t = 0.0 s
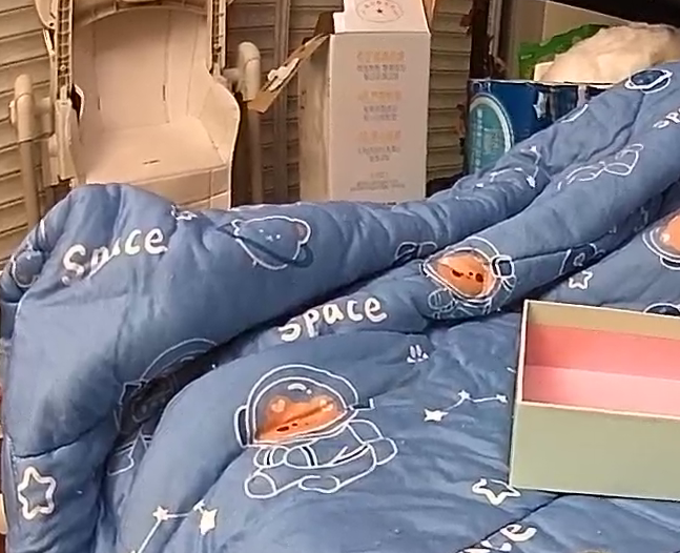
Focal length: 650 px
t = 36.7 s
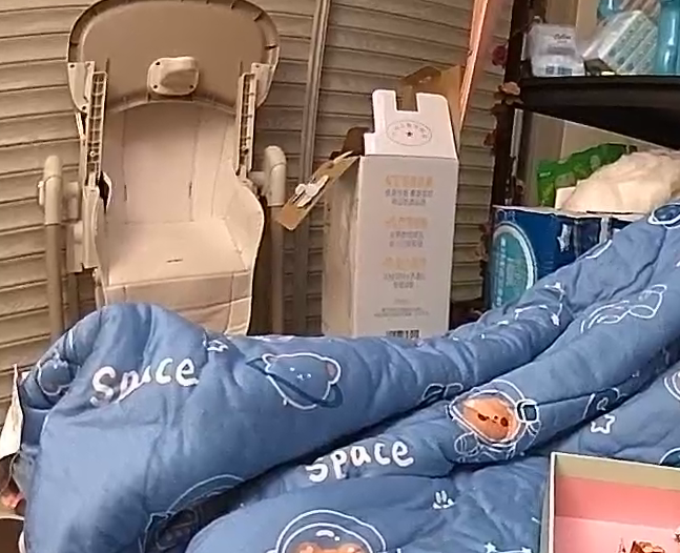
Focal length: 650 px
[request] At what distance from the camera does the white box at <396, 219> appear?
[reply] About 73.5 centimetres.
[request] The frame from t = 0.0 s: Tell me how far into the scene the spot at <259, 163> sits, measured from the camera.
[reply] I'd estimate 145.8 centimetres.
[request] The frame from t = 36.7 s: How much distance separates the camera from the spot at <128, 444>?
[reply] Somewhere near 35.7 centimetres.
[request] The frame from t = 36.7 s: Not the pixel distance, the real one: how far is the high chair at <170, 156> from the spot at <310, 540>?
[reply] 123.1 centimetres or so.
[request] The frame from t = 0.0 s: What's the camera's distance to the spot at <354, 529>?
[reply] About 26.7 centimetres.
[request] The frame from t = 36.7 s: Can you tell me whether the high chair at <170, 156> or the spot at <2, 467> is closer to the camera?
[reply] The nearer one is the spot at <2, 467>.
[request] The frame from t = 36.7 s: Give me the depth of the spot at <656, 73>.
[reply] It's about 92.9 centimetres away.
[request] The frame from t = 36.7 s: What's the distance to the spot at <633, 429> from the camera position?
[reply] Depth: 48.3 centimetres.
